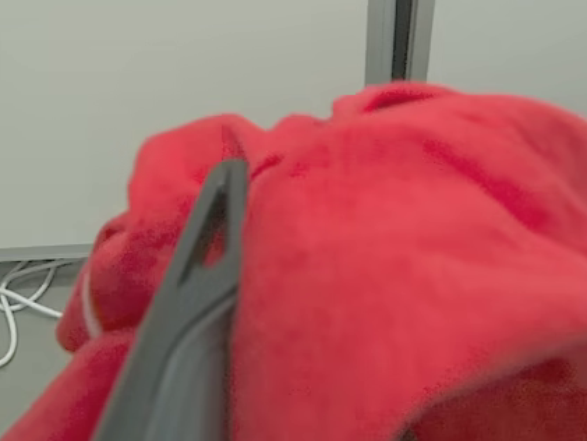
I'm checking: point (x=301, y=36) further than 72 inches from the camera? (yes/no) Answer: no
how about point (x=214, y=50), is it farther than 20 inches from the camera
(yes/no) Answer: yes
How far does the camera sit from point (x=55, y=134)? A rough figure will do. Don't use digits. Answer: thirty-one inches
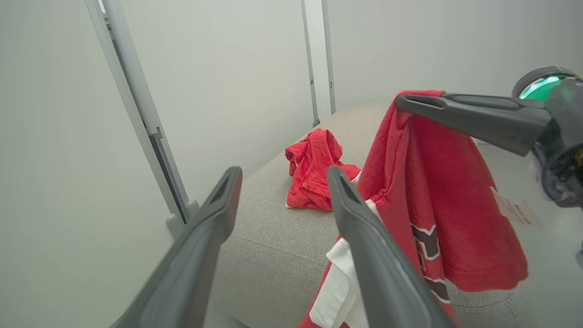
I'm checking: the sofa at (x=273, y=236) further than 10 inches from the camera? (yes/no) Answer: yes
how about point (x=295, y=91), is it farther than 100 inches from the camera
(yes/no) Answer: no
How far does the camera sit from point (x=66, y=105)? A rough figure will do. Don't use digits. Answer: eighteen inches
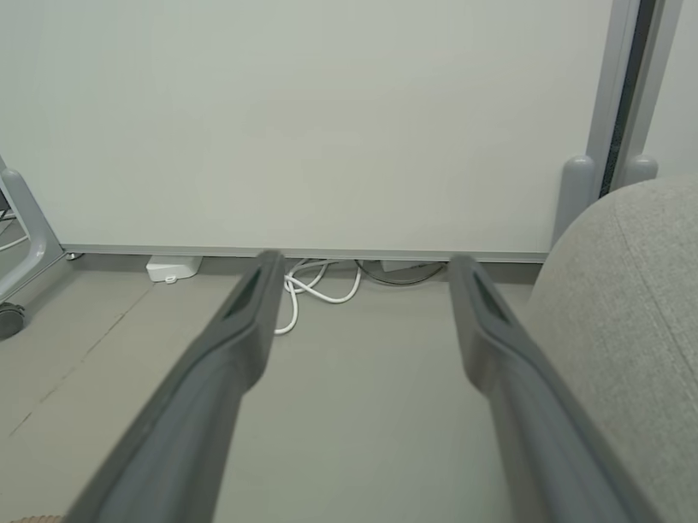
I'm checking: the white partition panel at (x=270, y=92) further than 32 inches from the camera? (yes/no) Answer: no
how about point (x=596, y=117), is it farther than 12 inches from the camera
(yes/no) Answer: yes
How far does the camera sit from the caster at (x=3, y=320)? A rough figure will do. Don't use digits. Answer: thirty inches
